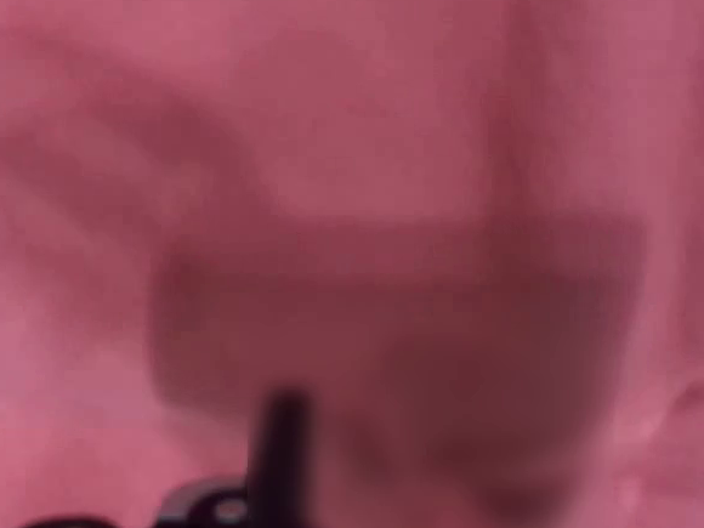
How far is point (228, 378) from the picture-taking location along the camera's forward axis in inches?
7.46

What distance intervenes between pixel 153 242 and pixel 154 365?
26mm

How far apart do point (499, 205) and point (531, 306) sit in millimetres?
23

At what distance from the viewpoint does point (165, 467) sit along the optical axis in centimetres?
19.3

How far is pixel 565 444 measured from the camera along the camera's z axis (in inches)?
7.83

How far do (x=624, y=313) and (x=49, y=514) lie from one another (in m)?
0.132

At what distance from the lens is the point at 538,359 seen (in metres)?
0.194

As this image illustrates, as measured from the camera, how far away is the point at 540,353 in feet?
0.635

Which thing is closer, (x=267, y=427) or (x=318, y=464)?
(x=267, y=427)

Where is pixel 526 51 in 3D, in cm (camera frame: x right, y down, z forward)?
(3.5, -4.2, 18.0)

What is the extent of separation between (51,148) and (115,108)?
1.5cm

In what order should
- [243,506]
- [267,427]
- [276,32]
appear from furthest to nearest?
[276,32]
[267,427]
[243,506]

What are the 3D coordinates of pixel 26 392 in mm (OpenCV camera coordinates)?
(-68, 27, 187)

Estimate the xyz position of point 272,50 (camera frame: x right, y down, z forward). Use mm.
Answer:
(-15, -42, 178)

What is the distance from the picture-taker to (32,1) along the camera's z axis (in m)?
0.173

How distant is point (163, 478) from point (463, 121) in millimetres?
100

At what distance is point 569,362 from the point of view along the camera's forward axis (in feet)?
0.637

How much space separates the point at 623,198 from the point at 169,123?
0.094 metres

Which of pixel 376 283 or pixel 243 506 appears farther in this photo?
pixel 376 283

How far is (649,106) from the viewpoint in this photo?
183 mm

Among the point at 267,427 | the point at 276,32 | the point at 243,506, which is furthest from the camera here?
the point at 276,32

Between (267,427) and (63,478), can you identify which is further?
(63,478)

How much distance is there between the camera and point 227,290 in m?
0.186
